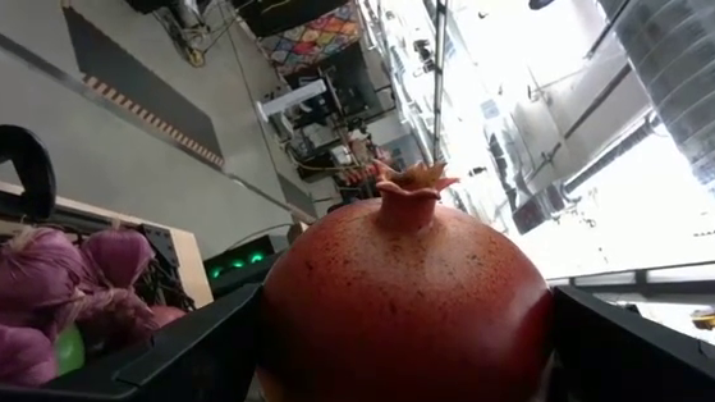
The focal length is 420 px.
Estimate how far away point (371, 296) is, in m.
0.084
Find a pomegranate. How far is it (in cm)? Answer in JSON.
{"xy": [403, 371], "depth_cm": 8.0}
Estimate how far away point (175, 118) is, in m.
2.859
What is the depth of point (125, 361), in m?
0.065
